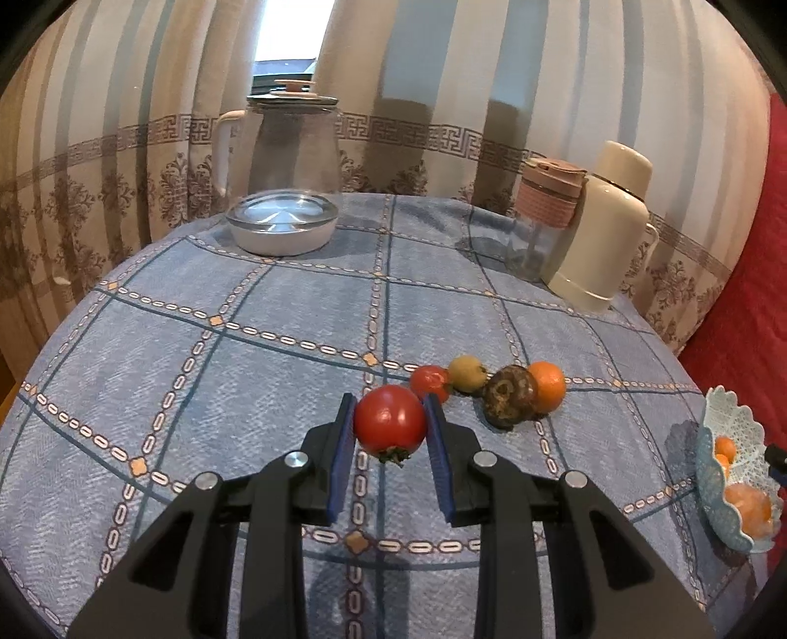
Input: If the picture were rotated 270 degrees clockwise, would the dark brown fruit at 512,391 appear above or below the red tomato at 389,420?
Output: above
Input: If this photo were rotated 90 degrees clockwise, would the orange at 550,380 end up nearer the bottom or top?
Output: bottom
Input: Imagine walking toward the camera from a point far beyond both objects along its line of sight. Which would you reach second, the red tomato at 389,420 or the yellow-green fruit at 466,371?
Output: the red tomato
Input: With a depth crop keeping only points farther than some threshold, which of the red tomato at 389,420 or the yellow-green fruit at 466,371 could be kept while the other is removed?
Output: the yellow-green fruit
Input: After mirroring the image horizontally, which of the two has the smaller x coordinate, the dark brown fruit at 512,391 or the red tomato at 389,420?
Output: the dark brown fruit
